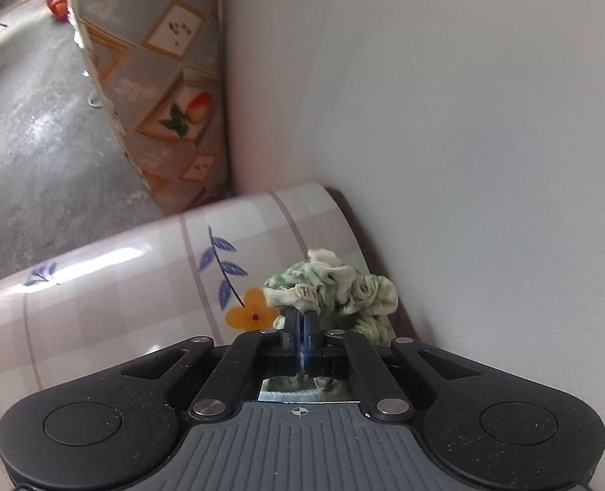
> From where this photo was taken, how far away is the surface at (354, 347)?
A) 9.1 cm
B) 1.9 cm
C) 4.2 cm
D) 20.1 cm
A
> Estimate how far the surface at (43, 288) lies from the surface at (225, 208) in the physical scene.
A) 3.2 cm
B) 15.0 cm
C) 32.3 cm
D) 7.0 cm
B
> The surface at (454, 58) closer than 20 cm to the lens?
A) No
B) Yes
B
